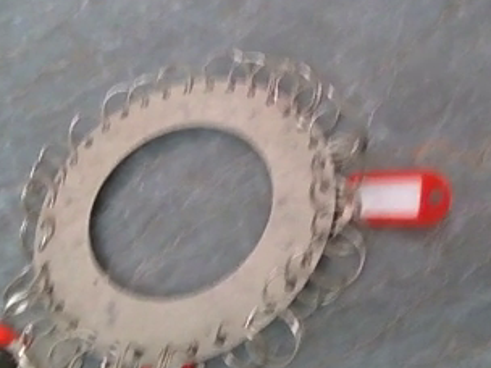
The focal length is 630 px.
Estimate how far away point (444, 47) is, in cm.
29.6
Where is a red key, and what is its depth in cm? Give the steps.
Pixel: (398, 197)
Opposite edges: (359, 198), (451, 198)
Span in the image = 451 − 359 = 92 px
Physical span ≈ 3.7 cm
Depth = focal length × physical span / span in the image = 630 × 3.7 / 92 = 25.3 cm
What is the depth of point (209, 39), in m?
0.338
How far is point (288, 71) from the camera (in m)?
0.312
